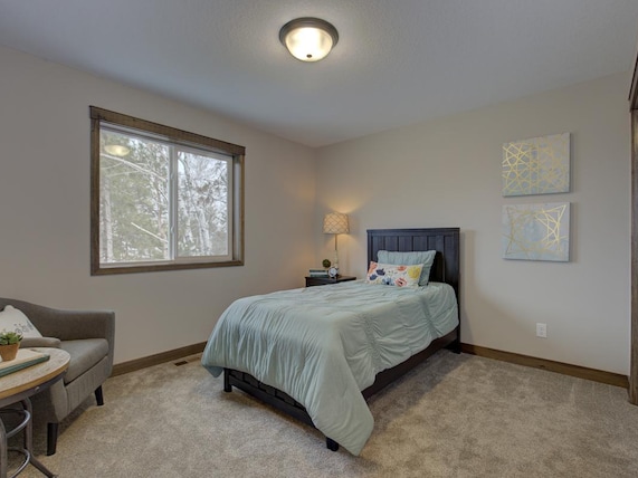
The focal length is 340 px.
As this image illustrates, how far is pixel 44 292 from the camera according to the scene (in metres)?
2.53

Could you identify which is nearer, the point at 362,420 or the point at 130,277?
the point at 362,420

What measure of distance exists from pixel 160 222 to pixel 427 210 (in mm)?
2768

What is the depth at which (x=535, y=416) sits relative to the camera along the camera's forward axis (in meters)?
2.20

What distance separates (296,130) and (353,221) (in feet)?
4.39

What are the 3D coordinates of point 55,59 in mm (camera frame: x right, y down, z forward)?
(-1964, -1335, 2534)

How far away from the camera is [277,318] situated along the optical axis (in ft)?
7.18

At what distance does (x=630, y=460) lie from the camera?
176 centimetres

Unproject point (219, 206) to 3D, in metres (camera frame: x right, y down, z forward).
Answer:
(-1.12, -0.37, 3.81)

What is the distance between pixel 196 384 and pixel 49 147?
212cm

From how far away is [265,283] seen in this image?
13.7ft

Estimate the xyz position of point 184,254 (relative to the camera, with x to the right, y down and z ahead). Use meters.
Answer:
(-1.38, 0.15, 3.49)

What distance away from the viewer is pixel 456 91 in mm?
2996

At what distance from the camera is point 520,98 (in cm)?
316

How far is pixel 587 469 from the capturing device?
5.57 feet

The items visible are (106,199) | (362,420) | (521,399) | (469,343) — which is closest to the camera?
(362,420)

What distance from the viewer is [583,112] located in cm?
284

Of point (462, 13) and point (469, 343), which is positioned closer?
point (462, 13)

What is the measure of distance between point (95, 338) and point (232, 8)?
7.53 feet

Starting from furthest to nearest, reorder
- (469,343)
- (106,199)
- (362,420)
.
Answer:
1. (469,343)
2. (106,199)
3. (362,420)

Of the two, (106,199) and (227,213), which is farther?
(227,213)

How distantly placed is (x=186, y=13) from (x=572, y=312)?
3642mm

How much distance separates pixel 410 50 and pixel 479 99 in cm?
122
